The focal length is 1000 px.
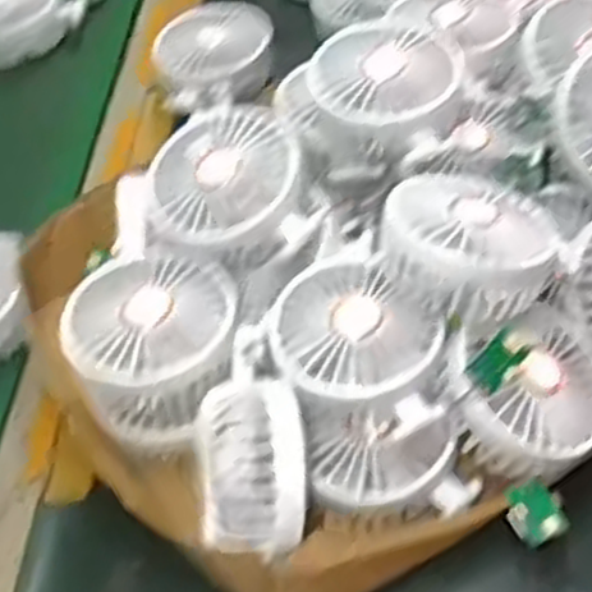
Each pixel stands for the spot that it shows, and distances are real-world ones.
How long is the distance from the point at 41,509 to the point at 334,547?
176 mm

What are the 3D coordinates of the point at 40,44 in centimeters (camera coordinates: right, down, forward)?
(-21.3, -21.1, 83.9)

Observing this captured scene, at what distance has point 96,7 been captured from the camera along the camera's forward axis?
0.87 metres

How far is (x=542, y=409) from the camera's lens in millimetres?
490

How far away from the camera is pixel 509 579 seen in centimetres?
52.0

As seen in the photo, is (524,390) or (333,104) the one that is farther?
(333,104)

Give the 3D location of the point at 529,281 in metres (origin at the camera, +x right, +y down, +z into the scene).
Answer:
(0.115, -0.007, 0.483)

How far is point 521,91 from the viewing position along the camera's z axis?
1.913 feet

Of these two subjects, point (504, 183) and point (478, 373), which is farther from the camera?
point (504, 183)

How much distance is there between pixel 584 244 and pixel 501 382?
99mm

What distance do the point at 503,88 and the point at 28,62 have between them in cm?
44.0

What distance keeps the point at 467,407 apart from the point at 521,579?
0.10m

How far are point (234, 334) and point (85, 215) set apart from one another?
169 mm

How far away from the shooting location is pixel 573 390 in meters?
0.50

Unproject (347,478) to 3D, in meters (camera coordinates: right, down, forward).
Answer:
(0.026, 0.091, 0.512)

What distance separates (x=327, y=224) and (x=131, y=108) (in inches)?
10.61

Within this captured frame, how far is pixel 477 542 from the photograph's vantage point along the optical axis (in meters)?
0.53

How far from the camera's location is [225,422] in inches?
19.32

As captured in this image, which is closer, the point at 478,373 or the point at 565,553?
the point at 478,373

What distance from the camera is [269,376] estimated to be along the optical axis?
0.51m

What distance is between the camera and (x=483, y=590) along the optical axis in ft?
1.71
